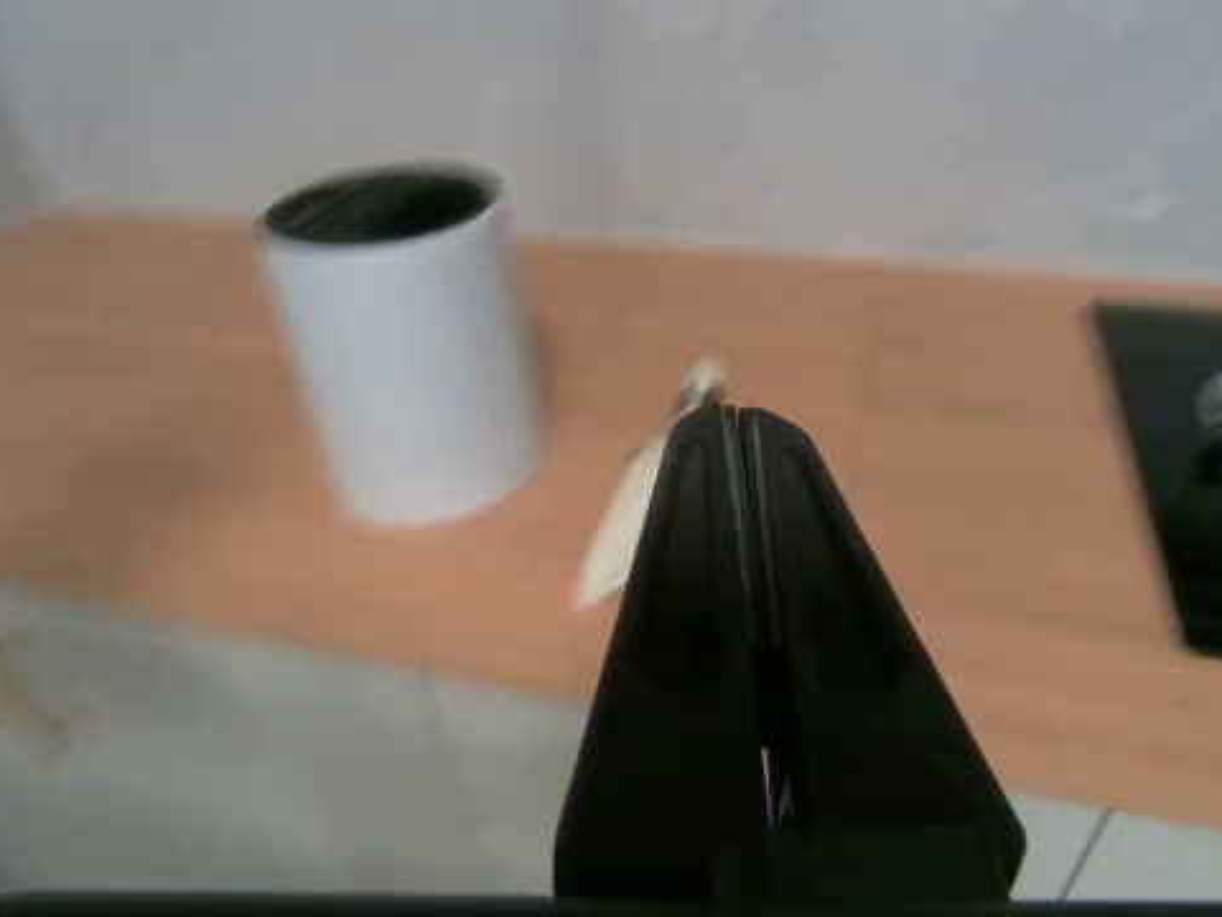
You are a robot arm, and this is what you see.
the holder at (x=403, y=340) width (real)	13.5 cm
the holder at (x=403, y=340) len	22.7 cm
the holder at (x=403, y=340) range from camera	45.7 cm
